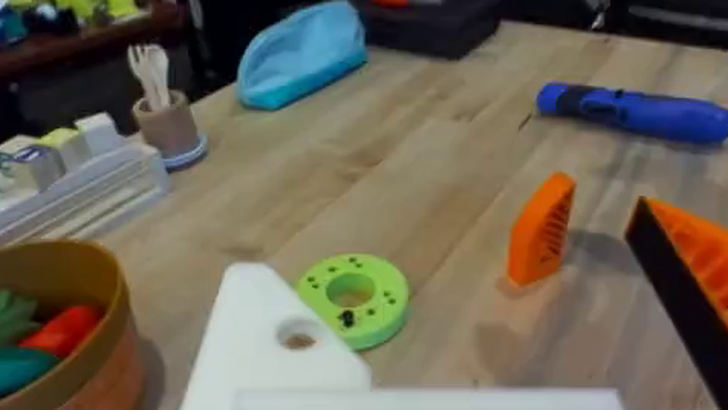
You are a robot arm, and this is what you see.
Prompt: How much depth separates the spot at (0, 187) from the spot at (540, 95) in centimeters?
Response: around 14.5 cm

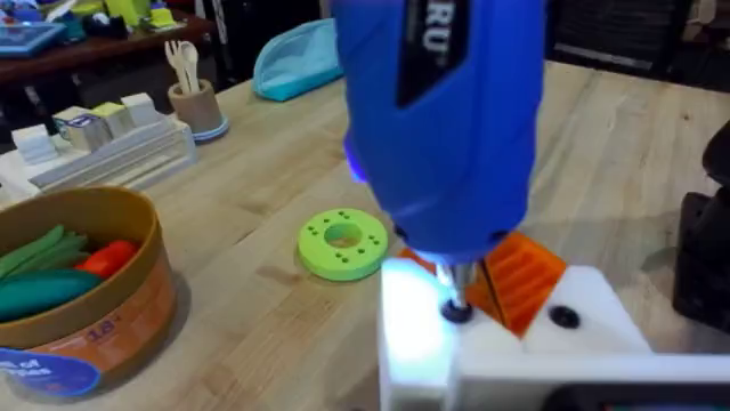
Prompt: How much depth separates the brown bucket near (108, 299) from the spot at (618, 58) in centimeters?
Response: around 126.0 cm

